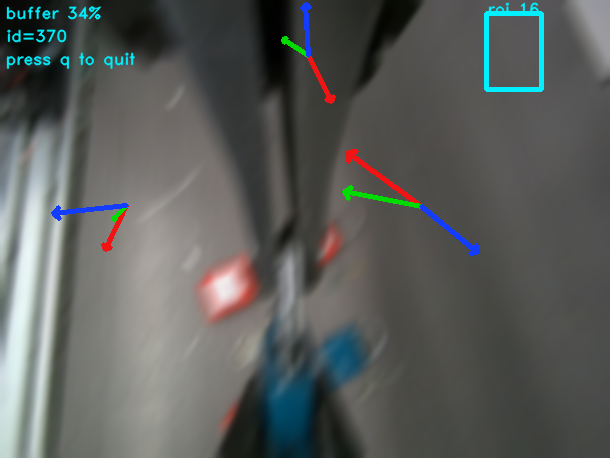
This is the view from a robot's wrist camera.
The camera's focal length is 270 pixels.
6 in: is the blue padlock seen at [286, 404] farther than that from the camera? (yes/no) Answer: no
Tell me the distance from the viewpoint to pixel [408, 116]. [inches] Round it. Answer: 14 in
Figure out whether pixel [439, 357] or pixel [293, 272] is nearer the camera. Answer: pixel [293, 272]
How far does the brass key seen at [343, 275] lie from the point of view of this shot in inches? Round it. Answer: 11 in
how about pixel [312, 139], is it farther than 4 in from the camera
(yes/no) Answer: no
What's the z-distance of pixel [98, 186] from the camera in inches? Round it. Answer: 11 in
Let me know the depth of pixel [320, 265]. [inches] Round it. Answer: 3 in
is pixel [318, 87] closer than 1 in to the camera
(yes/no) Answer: no
